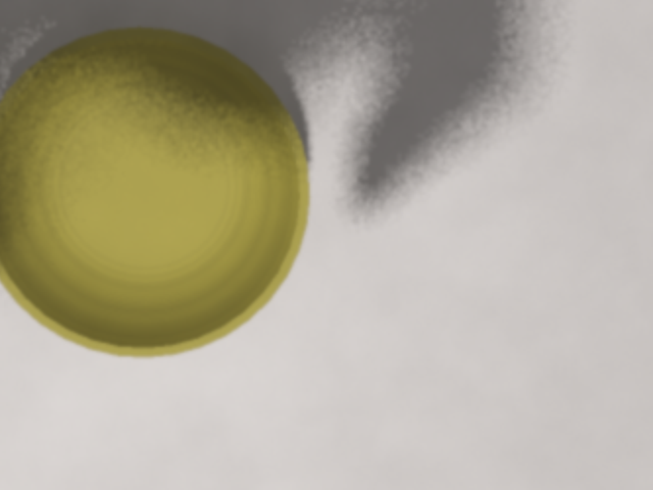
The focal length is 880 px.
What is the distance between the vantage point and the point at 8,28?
9.70 inches

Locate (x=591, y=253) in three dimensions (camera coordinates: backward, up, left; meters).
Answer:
(-0.294, -0.002, -0.083)

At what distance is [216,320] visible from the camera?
25.9 cm

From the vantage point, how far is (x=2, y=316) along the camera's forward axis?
0.876 ft

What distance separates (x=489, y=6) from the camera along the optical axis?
269mm

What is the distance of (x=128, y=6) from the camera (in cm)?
25.1

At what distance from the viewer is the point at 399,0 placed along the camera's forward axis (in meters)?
0.264

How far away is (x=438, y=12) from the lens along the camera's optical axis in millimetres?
267

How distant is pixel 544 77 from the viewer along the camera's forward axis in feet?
0.909
